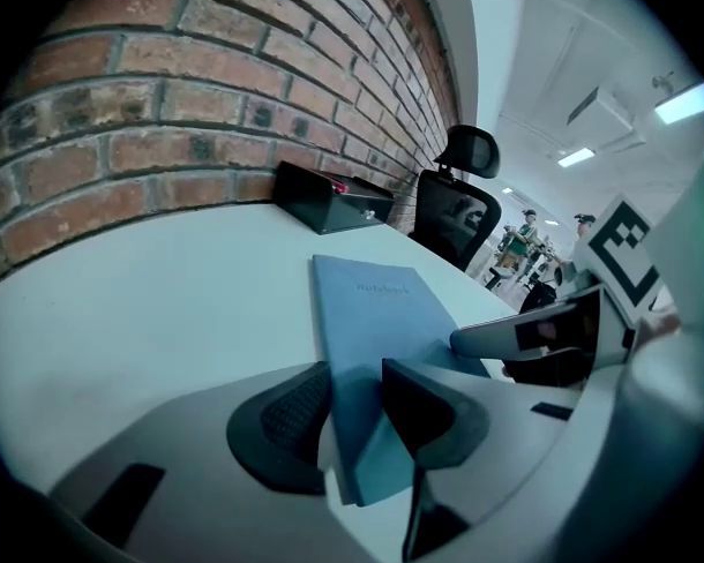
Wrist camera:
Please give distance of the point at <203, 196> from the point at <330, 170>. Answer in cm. 27.8 centimeters
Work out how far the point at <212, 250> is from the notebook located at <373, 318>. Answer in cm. 17.3 centimeters
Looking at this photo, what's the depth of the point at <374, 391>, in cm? 10.4 centimeters
